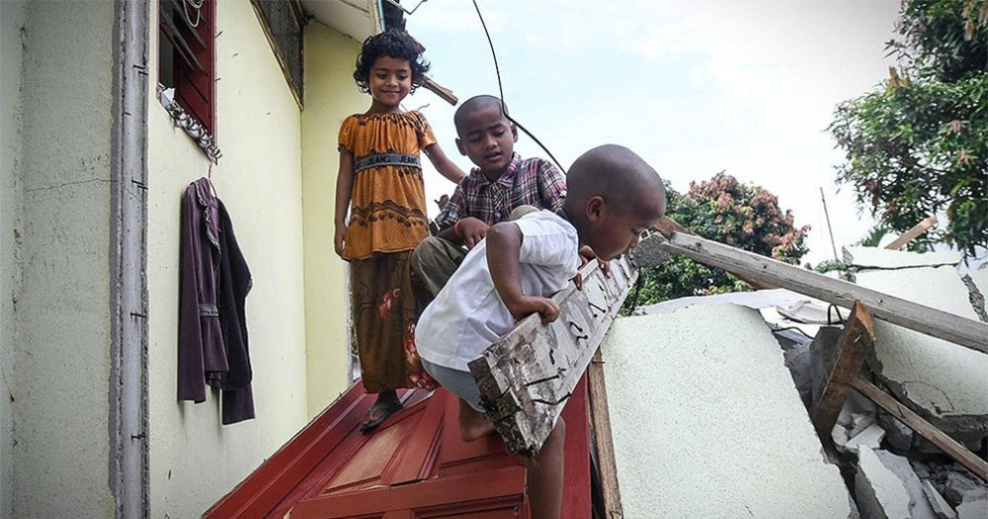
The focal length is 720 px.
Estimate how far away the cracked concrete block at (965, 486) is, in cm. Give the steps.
Opposite edges: (943, 484), (987, 484)
Physical span ≈ 21.5 cm
Span in the image = 987 - 943 = 44 px
Depth = focal length * physical span / span in the image = 720 * 21.5 / 44 = 351.8 cm
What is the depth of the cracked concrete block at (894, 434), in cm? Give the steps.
Opposite edges: (878, 419), (913, 445)
Physical span ≈ 22.6 cm
Span in the image = sqrt((913 - 878)^2 + (445 - 419)^2) = 44 px
Depth = focal length * physical span / span in the image = 720 * 22.6 / 44 = 369.8 cm
